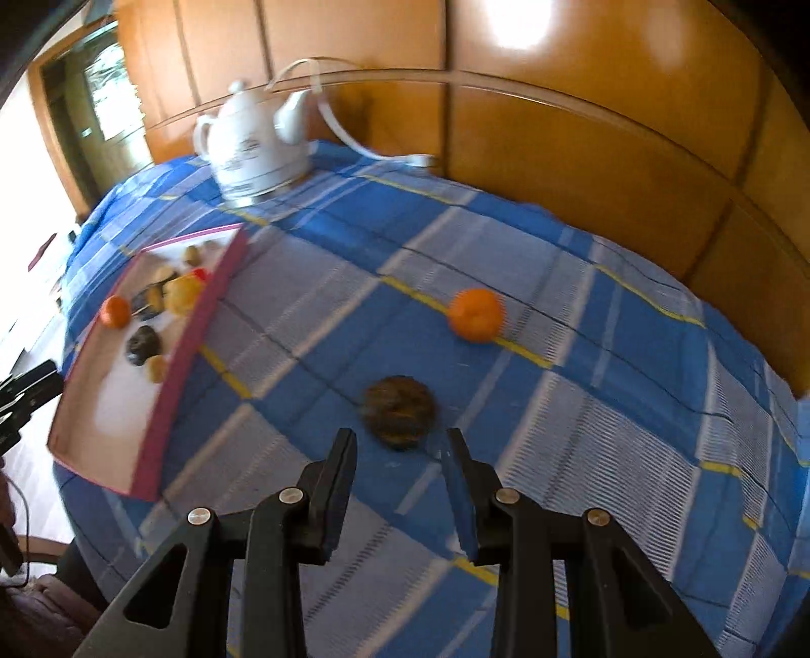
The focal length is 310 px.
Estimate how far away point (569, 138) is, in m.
0.265
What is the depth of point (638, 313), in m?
0.250
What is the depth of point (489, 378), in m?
0.224
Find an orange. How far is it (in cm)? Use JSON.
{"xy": [476, 314], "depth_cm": 21.9}
